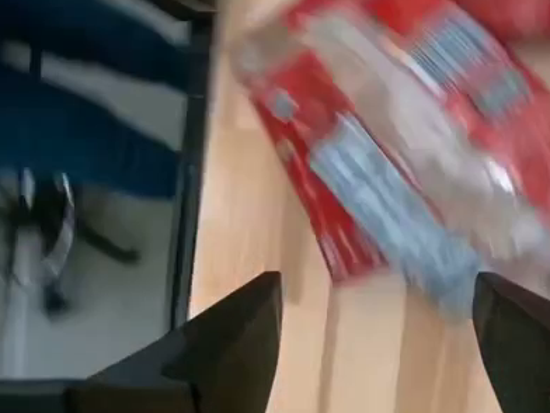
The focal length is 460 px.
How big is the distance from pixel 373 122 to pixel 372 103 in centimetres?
1.1

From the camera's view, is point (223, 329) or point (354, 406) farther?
point (354, 406)

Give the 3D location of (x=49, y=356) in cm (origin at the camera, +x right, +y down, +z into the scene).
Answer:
(-64.4, 43.3, 140.0)

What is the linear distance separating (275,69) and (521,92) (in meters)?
0.147

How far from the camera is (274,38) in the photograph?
296mm

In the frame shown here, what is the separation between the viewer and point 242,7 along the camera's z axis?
0.325 metres

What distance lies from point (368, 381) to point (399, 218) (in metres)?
0.093

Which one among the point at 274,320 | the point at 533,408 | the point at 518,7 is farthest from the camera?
the point at 518,7

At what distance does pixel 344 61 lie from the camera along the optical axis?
0.274m

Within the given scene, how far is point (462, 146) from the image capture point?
0.768ft

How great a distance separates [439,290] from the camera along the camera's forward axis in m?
0.229

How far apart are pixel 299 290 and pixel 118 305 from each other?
113.2cm

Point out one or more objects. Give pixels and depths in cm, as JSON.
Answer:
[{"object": "red bag", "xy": [445, 134], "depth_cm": 23.9}]

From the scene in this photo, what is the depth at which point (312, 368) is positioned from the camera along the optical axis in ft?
0.877

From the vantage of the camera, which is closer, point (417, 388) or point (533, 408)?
point (533, 408)

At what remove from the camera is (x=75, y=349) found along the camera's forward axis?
4.450 ft

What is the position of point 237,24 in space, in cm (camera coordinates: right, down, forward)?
(-2.5, -12.7, 32.5)

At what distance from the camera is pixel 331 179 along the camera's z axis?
26.4cm
